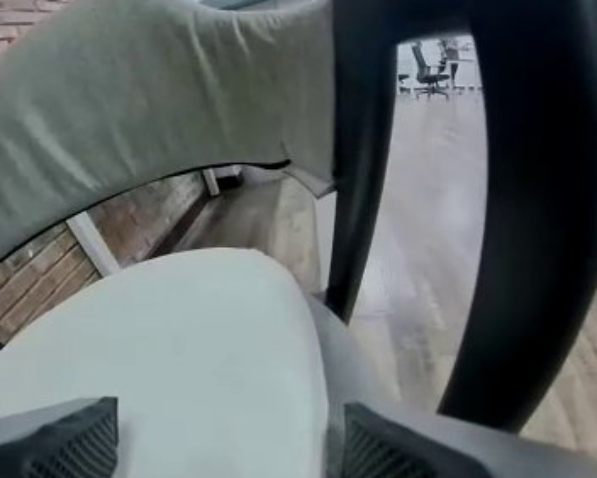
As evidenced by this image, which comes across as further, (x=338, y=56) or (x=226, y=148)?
(x=226, y=148)

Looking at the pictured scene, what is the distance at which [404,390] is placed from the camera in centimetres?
54.3

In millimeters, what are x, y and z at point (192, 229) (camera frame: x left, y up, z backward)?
(563, 62, -1307)

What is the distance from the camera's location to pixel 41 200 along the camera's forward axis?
21.9cm

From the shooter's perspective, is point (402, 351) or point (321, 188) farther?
point (402, 351)

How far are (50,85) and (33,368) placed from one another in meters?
0.32

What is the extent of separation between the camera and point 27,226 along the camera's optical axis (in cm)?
21.1

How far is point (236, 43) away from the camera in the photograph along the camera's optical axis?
7.03 inches

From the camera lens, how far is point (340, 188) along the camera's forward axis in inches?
7.03

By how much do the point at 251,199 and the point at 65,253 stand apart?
43.05 inches

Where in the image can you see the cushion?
[185,412]

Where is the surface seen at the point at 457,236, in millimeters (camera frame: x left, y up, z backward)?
(-633, 24, -1016)

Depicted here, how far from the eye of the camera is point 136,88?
22.5cm

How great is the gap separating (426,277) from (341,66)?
0.85 meters

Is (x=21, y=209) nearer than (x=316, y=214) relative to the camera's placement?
Yes

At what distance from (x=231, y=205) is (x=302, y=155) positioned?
1374 mm

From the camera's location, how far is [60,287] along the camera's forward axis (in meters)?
0.52

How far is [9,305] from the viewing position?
35.5 cm
